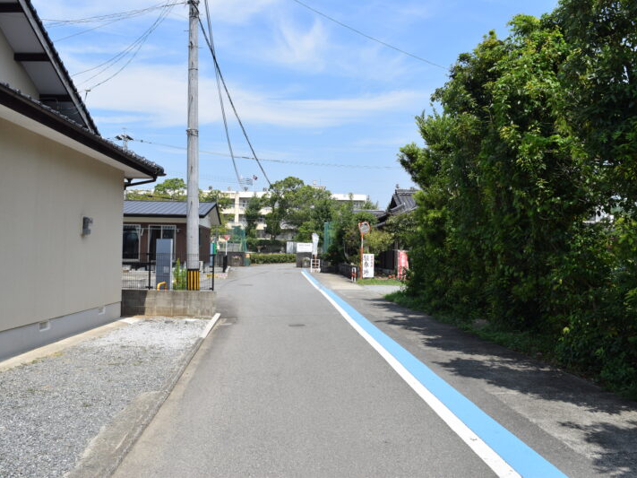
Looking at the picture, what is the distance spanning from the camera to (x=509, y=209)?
8.19 m

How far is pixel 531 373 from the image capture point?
6.85 meters

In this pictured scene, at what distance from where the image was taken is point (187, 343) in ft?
29.2

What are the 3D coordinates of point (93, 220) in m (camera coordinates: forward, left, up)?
(10.22, 4.64, 0.39)

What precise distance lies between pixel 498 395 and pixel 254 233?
2574 inches

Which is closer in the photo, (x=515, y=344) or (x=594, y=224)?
(x=594, y=224)

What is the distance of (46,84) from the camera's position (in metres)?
10.5

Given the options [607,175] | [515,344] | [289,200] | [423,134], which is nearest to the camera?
[607,175]

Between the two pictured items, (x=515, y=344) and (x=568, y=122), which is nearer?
(x=568, y=122)

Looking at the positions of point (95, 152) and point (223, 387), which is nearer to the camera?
point (223, 387)

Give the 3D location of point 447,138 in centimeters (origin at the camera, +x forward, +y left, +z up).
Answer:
(1132, -300, 233)

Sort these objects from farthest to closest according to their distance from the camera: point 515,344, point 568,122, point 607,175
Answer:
1. point 515,344
2. point 568,122
3. point 607,175

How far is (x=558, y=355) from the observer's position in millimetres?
7201

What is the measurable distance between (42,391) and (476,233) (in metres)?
7.92

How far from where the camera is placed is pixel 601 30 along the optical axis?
5.97 m

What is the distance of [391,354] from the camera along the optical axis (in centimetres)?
828

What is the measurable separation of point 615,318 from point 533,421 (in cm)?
236

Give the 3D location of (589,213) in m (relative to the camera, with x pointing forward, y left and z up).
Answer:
(7.24, -4.04, 0.37)

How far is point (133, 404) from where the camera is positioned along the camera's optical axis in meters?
5.33

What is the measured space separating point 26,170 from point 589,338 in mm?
8649

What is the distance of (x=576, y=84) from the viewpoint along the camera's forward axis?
6029 mm

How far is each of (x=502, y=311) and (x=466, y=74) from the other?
495 cm

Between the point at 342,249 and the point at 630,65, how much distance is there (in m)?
29.1
